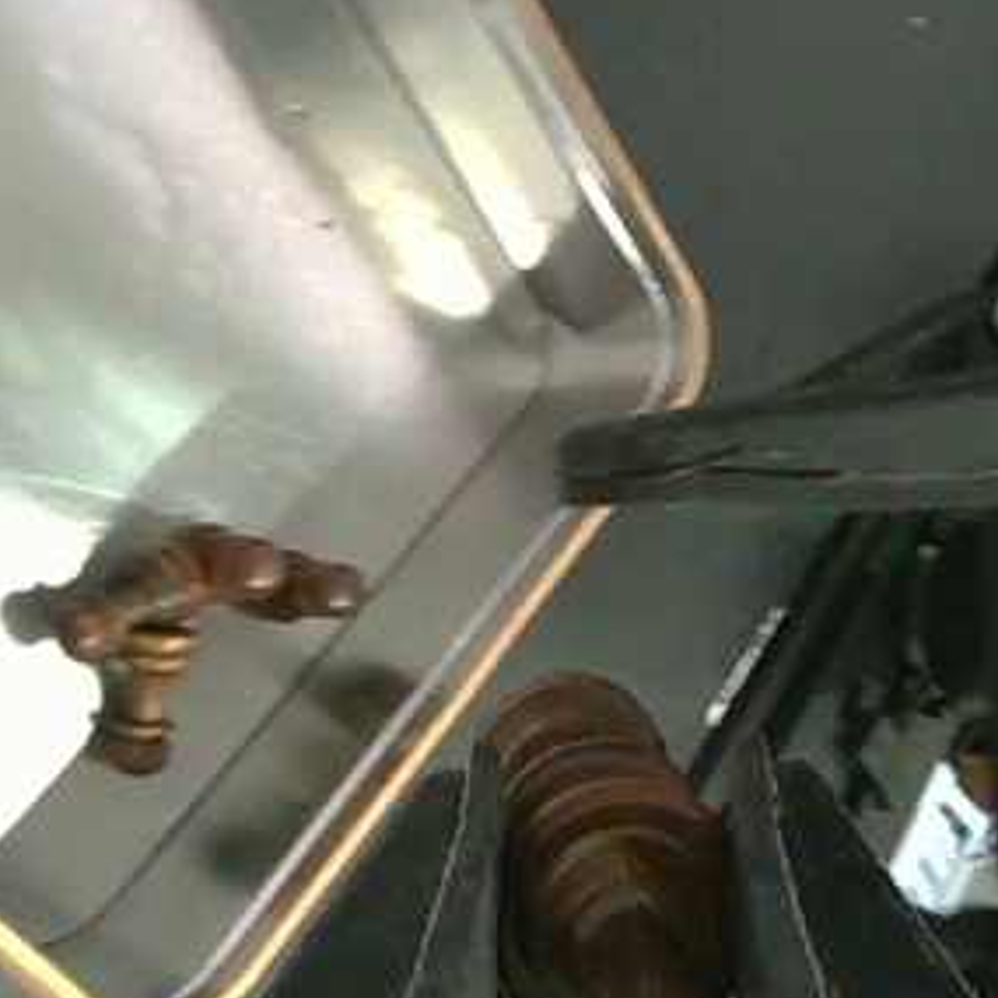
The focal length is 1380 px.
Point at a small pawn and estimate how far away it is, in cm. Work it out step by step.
Position in the image: (131, 737)
Edges: (124, 770), (159, 627)
Span in the image = √((159 − 124)² + (770 − 627)²) = 147 px
True span ≈ 2.7 cm
Depth = focal length × true span ÷ span in the image = 1380 × 2.7 ÷ 147 = 25.3 cm
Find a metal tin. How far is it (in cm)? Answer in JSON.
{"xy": [68, 1], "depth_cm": 25.9}
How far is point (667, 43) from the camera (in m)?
0.385
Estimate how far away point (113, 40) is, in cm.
26.5
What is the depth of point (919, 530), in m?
0.447
